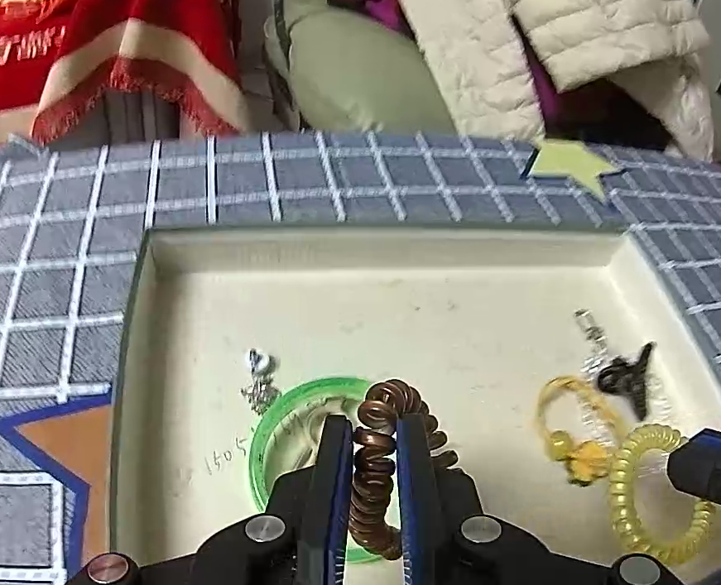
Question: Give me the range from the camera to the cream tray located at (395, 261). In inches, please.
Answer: Around 11.0 inches

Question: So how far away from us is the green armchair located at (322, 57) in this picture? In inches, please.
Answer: Around 25.0 inches

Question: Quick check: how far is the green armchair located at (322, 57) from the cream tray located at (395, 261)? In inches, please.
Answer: Around 18.4 inches

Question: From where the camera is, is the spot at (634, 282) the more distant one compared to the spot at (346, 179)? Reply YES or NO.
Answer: NO

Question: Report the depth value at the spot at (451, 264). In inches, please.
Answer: Around 11.4 inches

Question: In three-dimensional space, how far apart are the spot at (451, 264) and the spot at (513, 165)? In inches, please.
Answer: Around 5.8 inches

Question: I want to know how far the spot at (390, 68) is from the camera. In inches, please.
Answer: Around 24.1 inches

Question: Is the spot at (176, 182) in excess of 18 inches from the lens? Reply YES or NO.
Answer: NO

